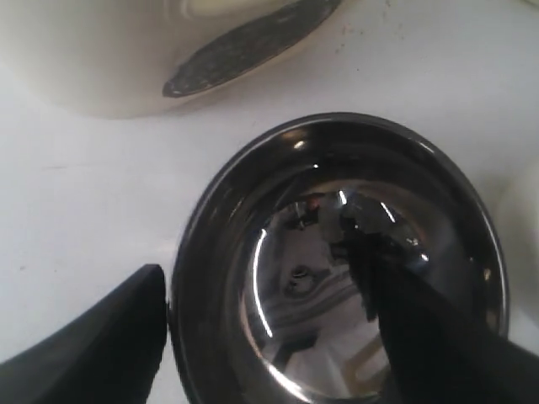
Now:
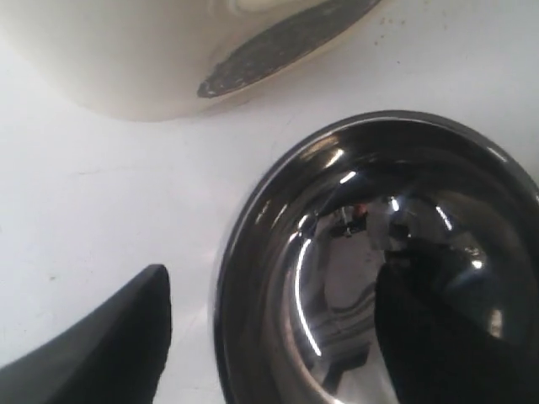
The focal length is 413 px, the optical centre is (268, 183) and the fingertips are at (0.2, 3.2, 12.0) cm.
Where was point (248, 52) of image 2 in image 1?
[209, 55]
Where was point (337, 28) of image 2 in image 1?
[295, 35]
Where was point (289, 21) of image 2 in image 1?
[245, 27]
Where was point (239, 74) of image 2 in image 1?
[203, 75]
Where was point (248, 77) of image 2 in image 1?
[213, 78]
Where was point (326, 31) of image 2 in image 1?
[285, 38]
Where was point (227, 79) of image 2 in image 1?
[192, 80]
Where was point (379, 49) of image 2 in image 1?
[339, 56]
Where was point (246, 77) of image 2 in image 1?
[211, 79]
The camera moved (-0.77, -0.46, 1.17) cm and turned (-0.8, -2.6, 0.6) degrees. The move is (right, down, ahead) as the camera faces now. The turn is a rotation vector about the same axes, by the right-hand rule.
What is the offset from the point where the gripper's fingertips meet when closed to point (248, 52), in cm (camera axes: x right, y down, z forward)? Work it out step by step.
Match in image 1: (209, 55)
Lens distortion: small
Without the rotation = (209, 55) rotated by (0.8, 2.6, -0.6) degrees = (226, 50)
Shift in x = 226 - 248 = -22 px
Pixels from centre = 226 - 268 = -42 px
Depth = (focal length × move right - pixels from centre × move ahead) / shift = (413 × (-0.77) - (-42) × 1.17) / (-22) = (-318.01 - (-49.14)) / (-22) = -268.87 / (-22) = 12.2 cm
Right of the camera = (x - centre x) × depth / focal length = (248 - 268) × 12.2 / 413 = -0.6 cm
Down from the camera = (y - centre y) × depth / focal length = (52 - 183) × 12.2 / 413 = -3.9 cm
Offset = (right, down, depth) - fingertips = (-0.6, -3.9, 12.2) - (0.2, 3.2, 12.0) = (-0.8, -7.1, 0.2) cm
Would closing now pinch that exact spot? no
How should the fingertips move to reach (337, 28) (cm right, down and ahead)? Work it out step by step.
Match in image 1: (295, 35)
Lens distortion: small
Without the rotation = (295, 35) rotated by (0.8, 2.6, -0.6) degrees = (312, 27)
Shift in x = 312 - 337 = -25 px
Pixels from centre = 312 - 268 = 44 px
Depth = (focal length × move right - pixels from centre × move ahead) / shift = (413 × (-0.77) - 44 × 1.17) / (-25) = (-318.01 - 51.48) / (-25) = -369.49 / (-25) = 14.8 cm
Right of the camera = (x - centre x) × depth / focal length = (337 - 268) × 14.8 / 413 = 2.5 cm
Down from the camera = (y - centre y) × depth / focal length = (28 - 183) × 14.8 / 413 = -5.6 cm
Offset = (right, down, depth) - fingertips = (2.5, -5.6, 14.8) - (0.2, 3.2, 12.0) = (2.3, -8.8, 2.8) cm
Would closing now pinch that exact spot? no
